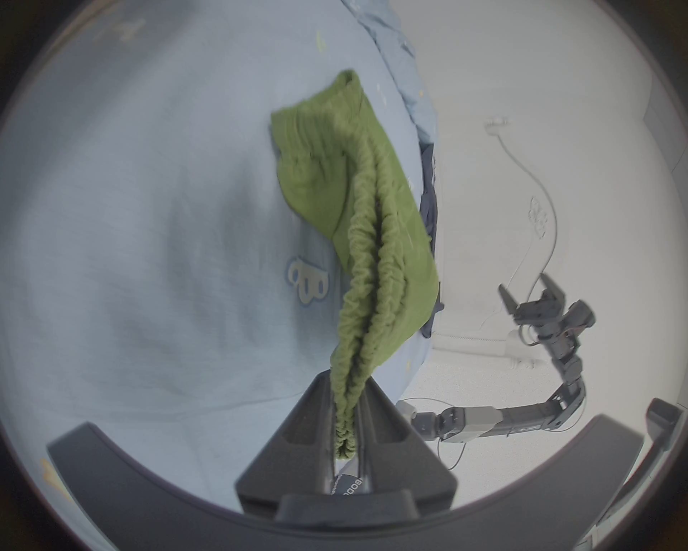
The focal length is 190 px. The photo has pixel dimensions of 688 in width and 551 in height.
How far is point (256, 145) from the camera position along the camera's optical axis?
0.320 ft

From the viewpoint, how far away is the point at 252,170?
0.324 ft

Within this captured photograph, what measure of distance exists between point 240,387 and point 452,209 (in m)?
1.103

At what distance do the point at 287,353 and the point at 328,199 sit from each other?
0.119 m

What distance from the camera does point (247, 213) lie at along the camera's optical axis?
10.1 cm

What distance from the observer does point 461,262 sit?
2.717 feet

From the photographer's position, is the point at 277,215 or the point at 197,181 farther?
the point at 277,215

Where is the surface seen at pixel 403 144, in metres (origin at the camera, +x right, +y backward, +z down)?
(0.150, -0.400, -0.334)

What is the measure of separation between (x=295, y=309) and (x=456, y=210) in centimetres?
104.2

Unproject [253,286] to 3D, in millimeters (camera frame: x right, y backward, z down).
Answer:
(-55, -107, 6)

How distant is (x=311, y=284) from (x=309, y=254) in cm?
2.5

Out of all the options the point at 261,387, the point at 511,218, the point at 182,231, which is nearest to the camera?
the point at 182,231

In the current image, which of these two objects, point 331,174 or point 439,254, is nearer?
point 331,174

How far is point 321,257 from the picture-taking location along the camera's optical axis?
16.0cm

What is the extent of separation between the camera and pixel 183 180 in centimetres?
6.7

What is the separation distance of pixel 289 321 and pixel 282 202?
0.282ft

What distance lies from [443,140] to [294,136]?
132.2cm

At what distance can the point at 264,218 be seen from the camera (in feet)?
0.363

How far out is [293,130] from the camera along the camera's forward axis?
0.106 m

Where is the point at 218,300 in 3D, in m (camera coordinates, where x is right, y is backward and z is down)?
(-0.068, -0.089, 0.013)

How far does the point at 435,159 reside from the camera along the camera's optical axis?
931 millimetres

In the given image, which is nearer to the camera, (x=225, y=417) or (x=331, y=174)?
(x=225, y=417)

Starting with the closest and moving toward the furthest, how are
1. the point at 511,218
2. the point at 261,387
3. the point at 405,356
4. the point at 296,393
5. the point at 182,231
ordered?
the point at 182,231
the point at 261,387
the point at 296,393
the point at 405,356
the point at 511,218
